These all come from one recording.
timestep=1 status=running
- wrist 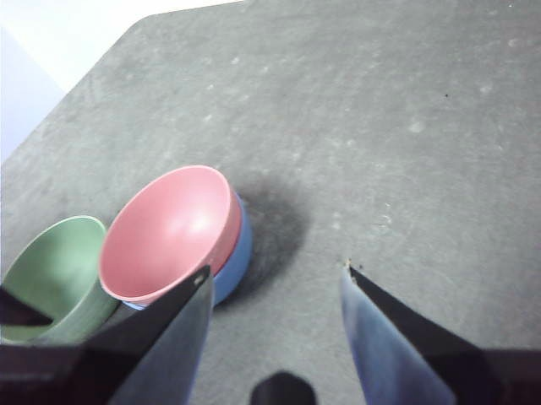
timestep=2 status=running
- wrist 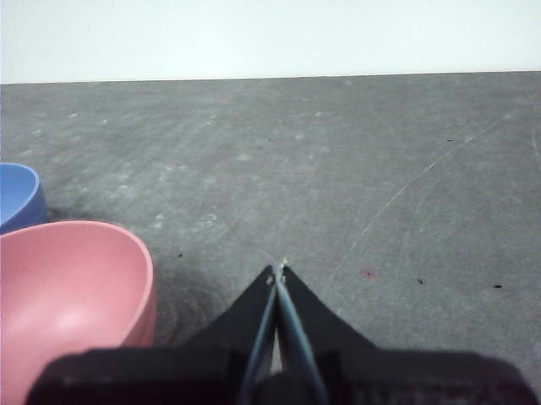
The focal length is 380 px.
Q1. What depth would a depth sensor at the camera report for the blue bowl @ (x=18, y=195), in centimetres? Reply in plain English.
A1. Relative to the camera, the blue bowl @ (x=18, y=195) sits at a depth of 34.6 centimetres.

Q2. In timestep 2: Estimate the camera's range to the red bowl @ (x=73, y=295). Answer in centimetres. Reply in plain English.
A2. The red bowl @ (x=73, y=295) is at a depth of 26.9 centimetres.

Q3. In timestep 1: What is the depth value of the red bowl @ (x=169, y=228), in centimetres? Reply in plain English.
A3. The scene depth at the red bowl @ (x=169, y=228) is 43.7 centimetres.

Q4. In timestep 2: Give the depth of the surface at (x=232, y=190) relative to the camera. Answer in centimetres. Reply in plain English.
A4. Along the camera's viewing axis, the surface at (x=232, y=190) is 41.4 centimetres out.

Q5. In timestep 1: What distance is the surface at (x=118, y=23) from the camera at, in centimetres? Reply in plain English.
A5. The surface at (x=118, y=23) appears at a camera distance of 99.9 centimetres.

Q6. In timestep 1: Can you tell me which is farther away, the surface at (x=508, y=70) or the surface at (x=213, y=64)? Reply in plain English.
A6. Of the surface at (x=508, y=70) and the surface at (x=213, y=64), the one sitting further away is the surface at (x=213, y=64).

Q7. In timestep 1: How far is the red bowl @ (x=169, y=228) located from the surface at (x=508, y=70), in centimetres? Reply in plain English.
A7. The vector from the red bowl @ (x=169, y=228) to the surface at (x=508, y=70) has a length of 42.5 centimetres.

